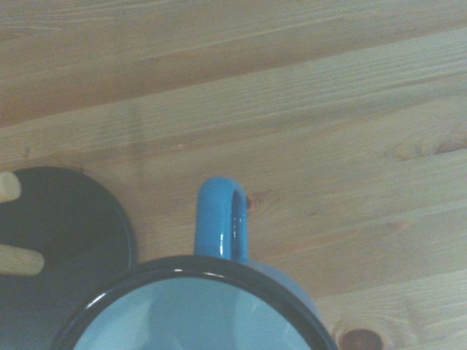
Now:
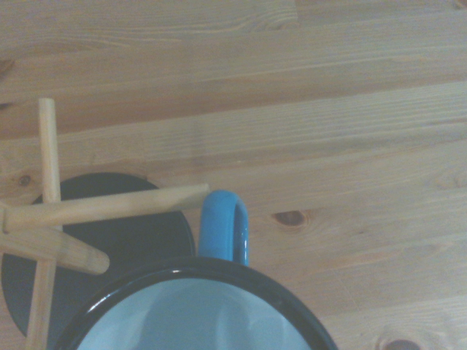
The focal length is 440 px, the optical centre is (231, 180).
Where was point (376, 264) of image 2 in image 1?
[330, 247]
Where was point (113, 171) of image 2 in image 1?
[46, 165]
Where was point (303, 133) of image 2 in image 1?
[249, 110]
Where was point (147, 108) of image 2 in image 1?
[81, 94]
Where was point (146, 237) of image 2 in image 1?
[79, 234]
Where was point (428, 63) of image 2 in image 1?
[387, 20]
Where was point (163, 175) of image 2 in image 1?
[99, 166]
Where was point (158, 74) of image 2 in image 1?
[91, 56]
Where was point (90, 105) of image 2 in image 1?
[21, 96]
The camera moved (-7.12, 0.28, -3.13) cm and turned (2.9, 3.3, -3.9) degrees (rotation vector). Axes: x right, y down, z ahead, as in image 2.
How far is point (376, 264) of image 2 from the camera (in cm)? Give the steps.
Same point in image 1: (330, 247)
Lens distortion: small
With the camera's turn undone = (330, 247) rotated by (-2.9, -3.3, 3.9) degrees = (299, 275)
Disparity in x = 299 - 376 = -77 px
Pixels from centre = 299 - 231 = 68 px
Depth = (focal length × move right - pixels from centre × move ahead) / disparity = (440 × (-7.12) - 68 × (-3.13)) / (-77) = (-3132.8 - (-212.84)) / (-77) = -2919.96 / (-77) = 37.9 cm
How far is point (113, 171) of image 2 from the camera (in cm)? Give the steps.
Same point in image 1: (46, 165)
Lens distortion: small
With the camera's turn undone = (46, 165) rotated by (-2.9, -3.3, 3.9) degrees = (16, 173)
Disparity in x = 16 - 113 = -97 px
Pixels from centre = 16 - 231 = -215 px
Depth = (focal length × move right - pixels from centre × move ahead) / disparity = (440 × (-7.12) - (-215) × (-3.13)) / (-97) = (-3132.8 - 672.95) / (-97) = -3805.75 / (-97) = 39.2 cm
